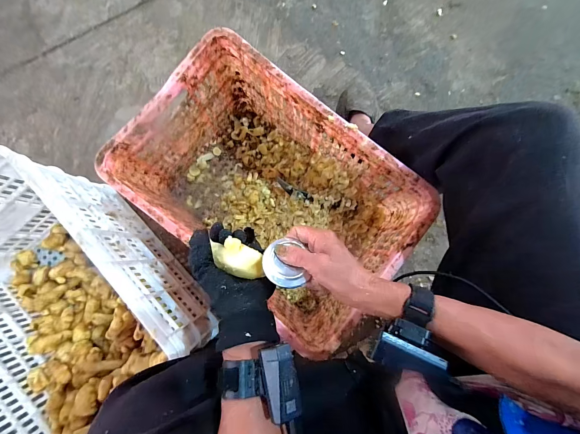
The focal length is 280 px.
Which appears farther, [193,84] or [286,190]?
[286,190]

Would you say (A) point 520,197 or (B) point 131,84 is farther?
(B) point 131,84

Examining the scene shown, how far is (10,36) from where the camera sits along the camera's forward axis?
0.81m

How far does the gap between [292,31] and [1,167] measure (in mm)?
758

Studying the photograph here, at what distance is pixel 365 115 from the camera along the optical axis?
2.217ft

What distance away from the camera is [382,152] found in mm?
473

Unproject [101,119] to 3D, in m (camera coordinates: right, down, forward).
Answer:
(-0.535, -0.279, 0.783)

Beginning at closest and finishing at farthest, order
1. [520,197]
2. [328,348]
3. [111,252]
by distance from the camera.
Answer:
[520,197] → [328,348] → [111,252]

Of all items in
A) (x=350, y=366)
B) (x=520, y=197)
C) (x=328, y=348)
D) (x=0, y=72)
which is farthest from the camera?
(x=0, y=72)

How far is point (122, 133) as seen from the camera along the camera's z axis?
0.49 metres

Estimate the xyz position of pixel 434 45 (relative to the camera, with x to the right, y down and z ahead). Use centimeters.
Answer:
(41.6, -49.4, 79.3)

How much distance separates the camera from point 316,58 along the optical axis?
789 millimetres

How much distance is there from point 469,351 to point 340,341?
0.21 m

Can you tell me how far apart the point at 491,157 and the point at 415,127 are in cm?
19.2

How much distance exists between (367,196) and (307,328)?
12.52 inches

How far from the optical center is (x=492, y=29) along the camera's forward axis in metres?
0.79

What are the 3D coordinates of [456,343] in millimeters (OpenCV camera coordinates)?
(162, 123, 268)

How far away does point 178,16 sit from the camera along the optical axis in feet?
2.62

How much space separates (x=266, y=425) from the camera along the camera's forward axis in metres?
0.28

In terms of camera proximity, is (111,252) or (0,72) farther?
(0,72)

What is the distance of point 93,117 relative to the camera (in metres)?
0.78

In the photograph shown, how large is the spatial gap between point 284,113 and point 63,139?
2.136 ft

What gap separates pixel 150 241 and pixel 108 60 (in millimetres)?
547
